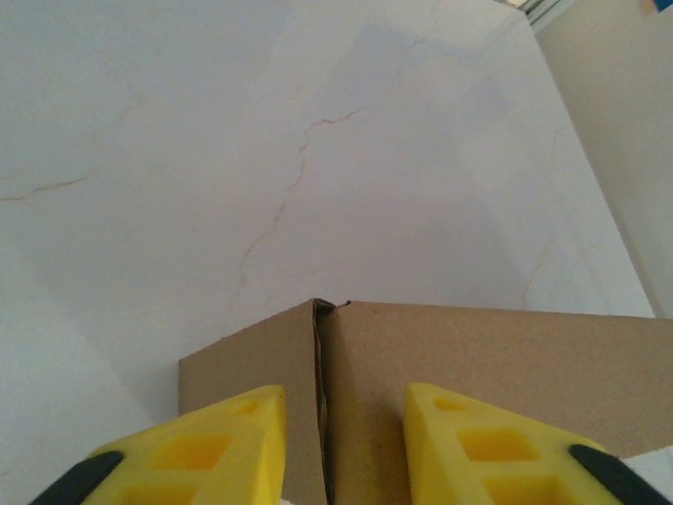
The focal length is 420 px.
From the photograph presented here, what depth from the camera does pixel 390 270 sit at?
1.088 ft

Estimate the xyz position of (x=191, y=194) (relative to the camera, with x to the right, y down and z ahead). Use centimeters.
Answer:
(-9.3, -3.7, 26.5)

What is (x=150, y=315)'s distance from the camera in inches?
9.04

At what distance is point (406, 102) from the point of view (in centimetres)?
41.4

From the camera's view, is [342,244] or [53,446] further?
[342,244]

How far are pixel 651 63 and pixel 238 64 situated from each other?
58.5cm

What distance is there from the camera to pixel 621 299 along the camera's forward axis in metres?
0.517

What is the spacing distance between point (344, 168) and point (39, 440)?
26.0 cm

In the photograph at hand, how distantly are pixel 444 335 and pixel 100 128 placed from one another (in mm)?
237

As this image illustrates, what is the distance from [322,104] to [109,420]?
0.275 m

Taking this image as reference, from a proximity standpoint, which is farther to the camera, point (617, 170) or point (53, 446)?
point (617, 170)

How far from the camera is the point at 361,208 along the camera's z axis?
336mm

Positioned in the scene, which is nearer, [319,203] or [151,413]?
[151,413]

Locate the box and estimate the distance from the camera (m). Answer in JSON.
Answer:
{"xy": [505, 352], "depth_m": 0.130}

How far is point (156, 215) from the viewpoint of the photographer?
9.79 inches

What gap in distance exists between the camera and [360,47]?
0.403 metres

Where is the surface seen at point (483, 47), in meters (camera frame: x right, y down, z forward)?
(0.192, -0.268, 0.538)

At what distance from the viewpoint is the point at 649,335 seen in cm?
19.2
